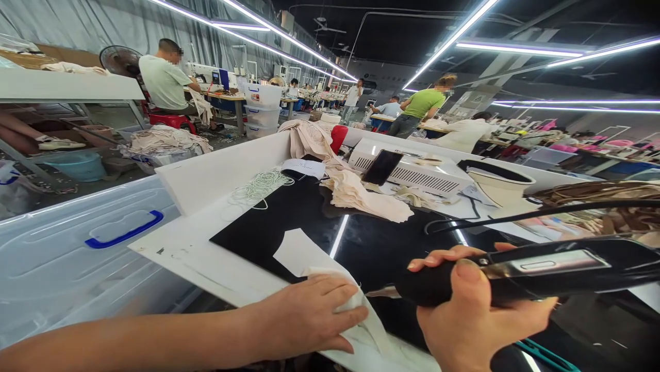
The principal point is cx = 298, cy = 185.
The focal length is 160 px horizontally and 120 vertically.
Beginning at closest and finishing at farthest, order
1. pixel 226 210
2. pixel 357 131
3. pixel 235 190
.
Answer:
pixel 226 210, pixel 235 190, pixel 357 131

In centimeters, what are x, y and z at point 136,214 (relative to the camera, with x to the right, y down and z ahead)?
(-44.4, 10.4, 43.9)

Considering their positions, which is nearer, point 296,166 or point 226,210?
point 226,210

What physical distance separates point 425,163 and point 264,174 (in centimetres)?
55.9

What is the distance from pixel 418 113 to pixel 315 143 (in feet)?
8.370

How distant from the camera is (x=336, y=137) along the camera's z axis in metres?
0.675

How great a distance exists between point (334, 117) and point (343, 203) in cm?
59.7

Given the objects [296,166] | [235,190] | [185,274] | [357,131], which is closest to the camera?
[185,274]

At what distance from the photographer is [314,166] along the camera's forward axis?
0.532m

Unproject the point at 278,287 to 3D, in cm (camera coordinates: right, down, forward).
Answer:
(-3.0, 20.5, 24.4)

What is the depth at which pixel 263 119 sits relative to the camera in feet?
7.649

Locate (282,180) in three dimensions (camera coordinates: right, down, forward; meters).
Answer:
(-0.049, -0.022, 0.491)

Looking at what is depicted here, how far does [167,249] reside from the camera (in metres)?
0.269

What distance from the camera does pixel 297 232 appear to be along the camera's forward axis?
0.323 meters

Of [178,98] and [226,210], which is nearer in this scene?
[226,210]

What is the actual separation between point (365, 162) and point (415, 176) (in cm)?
18.6

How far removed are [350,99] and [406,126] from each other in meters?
3.049

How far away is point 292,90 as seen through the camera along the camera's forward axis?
3.117m

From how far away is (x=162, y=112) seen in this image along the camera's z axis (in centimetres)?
212.9

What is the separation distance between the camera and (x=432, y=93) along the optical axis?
73.08 inches

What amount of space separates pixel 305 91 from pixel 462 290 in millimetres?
5034

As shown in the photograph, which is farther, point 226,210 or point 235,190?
point 235,190

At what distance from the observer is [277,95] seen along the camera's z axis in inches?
90.50
